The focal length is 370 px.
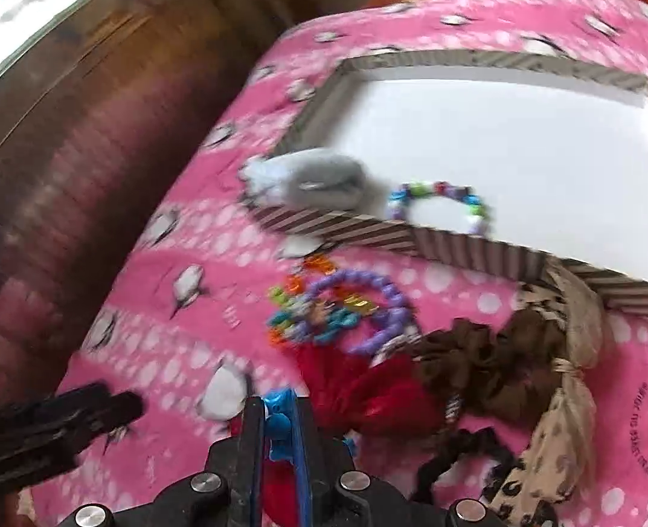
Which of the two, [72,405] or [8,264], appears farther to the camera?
[8,264]

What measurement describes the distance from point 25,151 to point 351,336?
461 millimetres

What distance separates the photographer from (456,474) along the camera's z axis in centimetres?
15.6

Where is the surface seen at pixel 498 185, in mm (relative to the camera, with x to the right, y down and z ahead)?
(126, -58, 245)

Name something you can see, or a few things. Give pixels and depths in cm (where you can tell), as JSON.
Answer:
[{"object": "brown scrunchie", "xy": [490, 363], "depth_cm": 16.3}, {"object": "purple bracelet", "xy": [366, 309]}, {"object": "beaded bracelet", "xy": [438, 203]}]

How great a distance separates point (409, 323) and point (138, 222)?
1.568 feet

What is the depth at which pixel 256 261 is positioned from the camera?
29.8 cm

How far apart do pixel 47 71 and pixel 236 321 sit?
44.1 centimetres

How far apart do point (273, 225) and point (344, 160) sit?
0.251ft

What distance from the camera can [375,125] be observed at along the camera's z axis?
0.334 meters

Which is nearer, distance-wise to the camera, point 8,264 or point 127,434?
point 127,434

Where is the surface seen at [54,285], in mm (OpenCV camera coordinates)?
(-365, 19, 412)

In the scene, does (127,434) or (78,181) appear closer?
(127,434)

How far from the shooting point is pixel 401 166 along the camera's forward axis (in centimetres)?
29.2

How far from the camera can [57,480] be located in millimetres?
242

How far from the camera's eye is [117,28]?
1.393 feet

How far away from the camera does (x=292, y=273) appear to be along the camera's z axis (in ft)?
0.899

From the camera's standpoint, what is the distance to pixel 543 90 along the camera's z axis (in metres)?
0.279
